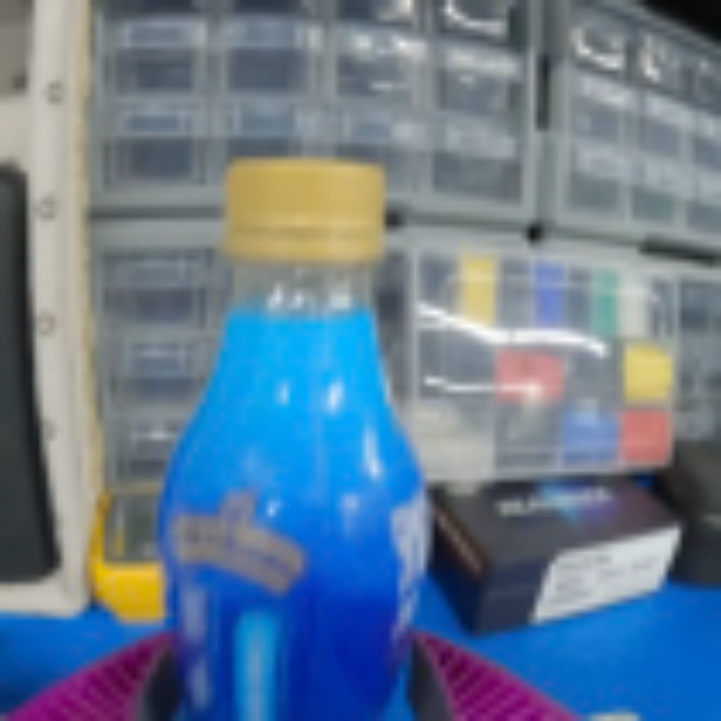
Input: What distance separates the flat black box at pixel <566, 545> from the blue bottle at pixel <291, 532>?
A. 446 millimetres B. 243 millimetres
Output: B.
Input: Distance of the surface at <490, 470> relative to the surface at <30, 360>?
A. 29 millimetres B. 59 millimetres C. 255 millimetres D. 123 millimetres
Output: C.
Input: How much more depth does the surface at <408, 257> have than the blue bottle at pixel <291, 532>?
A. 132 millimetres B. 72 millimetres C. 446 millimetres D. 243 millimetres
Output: D.
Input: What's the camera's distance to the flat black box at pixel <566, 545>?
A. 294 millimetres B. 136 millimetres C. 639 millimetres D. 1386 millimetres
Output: A.
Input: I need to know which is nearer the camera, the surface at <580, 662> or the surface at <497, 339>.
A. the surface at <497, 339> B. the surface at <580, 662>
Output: B.
